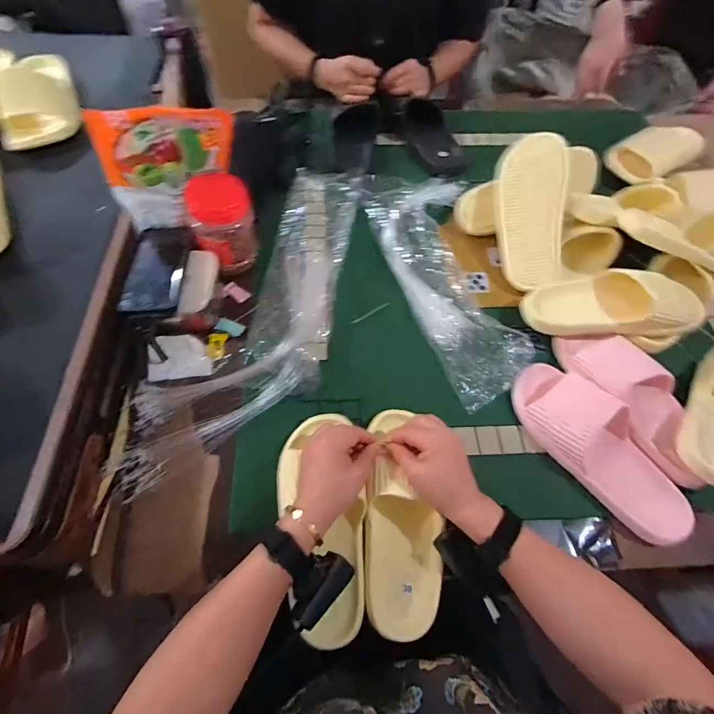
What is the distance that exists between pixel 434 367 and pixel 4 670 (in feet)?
3.059

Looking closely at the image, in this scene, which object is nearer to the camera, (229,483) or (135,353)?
(229,483)

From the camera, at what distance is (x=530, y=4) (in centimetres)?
201.2

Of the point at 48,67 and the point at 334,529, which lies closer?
the point at 334,529

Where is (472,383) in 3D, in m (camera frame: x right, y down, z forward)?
(0.167, 0.038, 0.586)

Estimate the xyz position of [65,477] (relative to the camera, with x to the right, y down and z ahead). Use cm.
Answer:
(-32.3, 13.3, 44.7)

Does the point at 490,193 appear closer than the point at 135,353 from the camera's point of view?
No

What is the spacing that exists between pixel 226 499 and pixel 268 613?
0.164 m

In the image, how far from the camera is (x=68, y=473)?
45.2cm

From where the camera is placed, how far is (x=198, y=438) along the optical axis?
544 millimetres

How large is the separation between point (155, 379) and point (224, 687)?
0.380m

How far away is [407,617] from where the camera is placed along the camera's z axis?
44.1cm

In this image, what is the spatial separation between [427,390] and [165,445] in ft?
1.202

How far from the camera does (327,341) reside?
61.1 centimetres

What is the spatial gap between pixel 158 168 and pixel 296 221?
0.222m

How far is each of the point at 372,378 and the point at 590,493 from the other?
32.2 cm

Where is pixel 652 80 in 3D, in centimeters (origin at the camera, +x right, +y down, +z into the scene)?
(77.4, -72.5, 105.8)

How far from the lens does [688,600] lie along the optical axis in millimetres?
1039

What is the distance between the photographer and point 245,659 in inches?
14.25

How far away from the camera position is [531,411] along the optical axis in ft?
1.822

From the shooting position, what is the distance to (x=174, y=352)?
593mm

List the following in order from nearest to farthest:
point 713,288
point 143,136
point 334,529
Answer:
1. point 334,529
2. point 143,136
3. point 713,288

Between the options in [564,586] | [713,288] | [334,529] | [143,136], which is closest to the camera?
[564,586]
